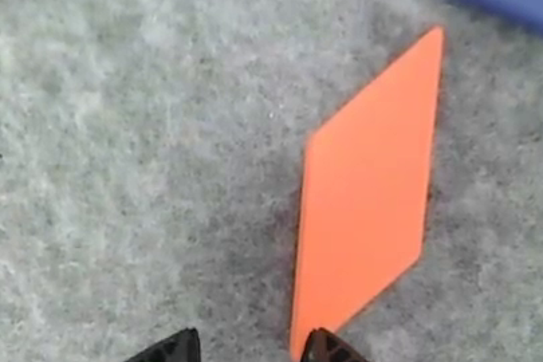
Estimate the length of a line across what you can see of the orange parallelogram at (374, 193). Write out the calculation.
Actual size ≈ 2.6 cm
Edge pixels: (304, 186), (425, 199)
Size in the image = √((425 − 304)² + (199 − 186)²) = 122 px
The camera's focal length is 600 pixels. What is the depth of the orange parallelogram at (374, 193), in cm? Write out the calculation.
Depth = focal length × actual size ÷ size in the image = 600 × 2.6 ÷ 122 = 12.8 cm
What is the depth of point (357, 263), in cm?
12.9
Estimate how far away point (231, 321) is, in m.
0.136
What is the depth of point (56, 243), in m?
0.133
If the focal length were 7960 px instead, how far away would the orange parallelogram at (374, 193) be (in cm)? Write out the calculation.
Depth = focal length × actual size ÷ size in the image = 7960 × 2.6 ÷ 122 = 169.6 cm
